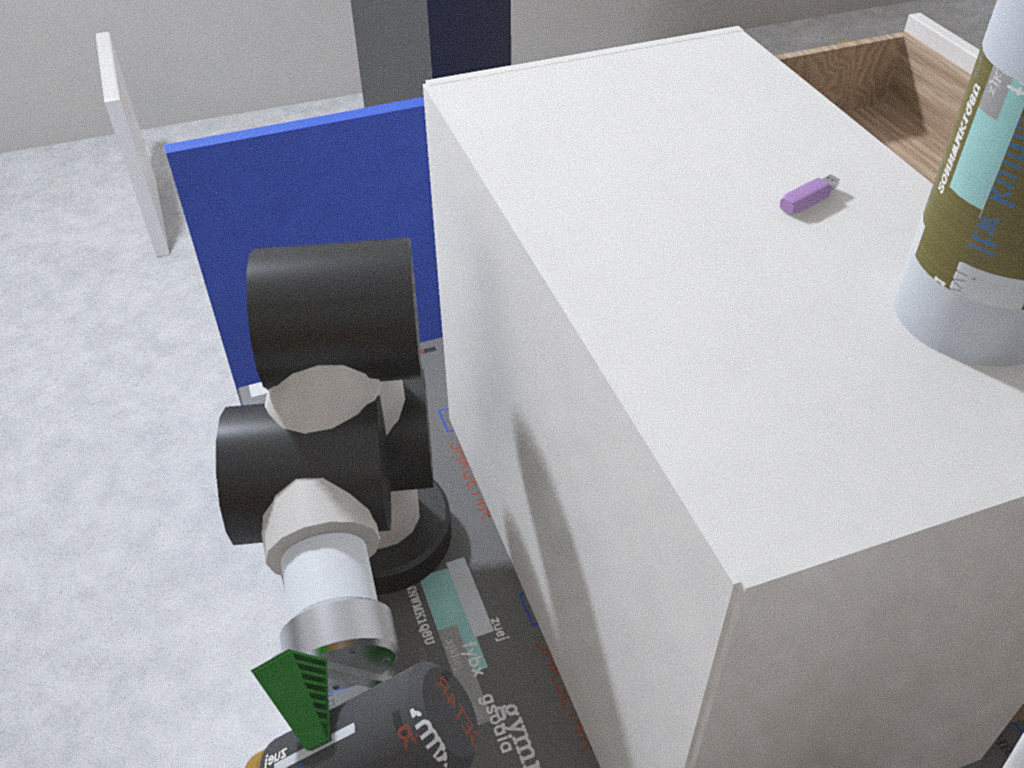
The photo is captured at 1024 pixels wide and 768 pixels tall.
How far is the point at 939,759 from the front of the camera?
71.4 cm

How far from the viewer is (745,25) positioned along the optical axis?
3454 mm

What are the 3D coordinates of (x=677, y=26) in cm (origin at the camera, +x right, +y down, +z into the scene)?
(58.4, -126.2, 336.5)

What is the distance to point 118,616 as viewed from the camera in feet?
5.689

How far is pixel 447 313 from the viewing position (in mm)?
893

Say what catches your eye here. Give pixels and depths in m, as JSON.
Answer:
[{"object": "plug", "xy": [808, 194], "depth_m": 0.620}]

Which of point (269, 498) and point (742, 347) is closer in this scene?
point (742, 347)

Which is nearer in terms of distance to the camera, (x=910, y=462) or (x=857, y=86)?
(x=910, y=462)

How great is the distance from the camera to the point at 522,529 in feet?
2.665

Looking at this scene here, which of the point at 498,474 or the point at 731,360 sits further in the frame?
the point at 498,474

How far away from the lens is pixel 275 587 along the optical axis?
69.89 inches

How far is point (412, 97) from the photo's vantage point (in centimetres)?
182.5

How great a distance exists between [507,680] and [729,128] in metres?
0.481

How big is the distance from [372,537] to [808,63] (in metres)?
0.565

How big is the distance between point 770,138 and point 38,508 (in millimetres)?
1724

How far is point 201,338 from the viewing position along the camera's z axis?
7.473 ft

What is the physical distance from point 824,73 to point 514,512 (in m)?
0.485

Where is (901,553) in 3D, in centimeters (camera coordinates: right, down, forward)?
(18.4, 8.0, 45.0)
